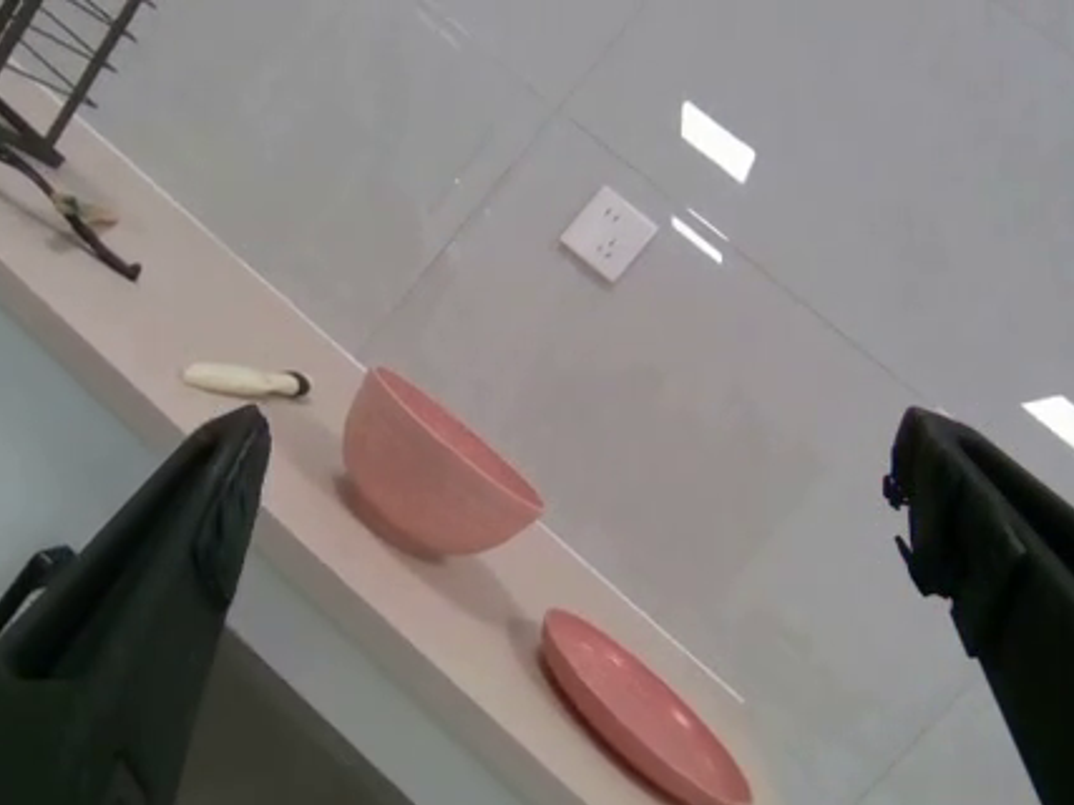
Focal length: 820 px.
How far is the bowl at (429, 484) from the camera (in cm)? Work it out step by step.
Actual span: about 11.8 cm
Edge pixels: (348, 419), (502, 542)
Apparent span = sqrt((502 - 348)^2 + (542 - 419)^2) = 197 px
Distance = focal length * actual span / apparent span = 820 * 11.8 / 197 = 49.1 cm
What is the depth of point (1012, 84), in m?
0.825
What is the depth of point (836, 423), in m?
0.863
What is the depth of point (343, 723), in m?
0.387
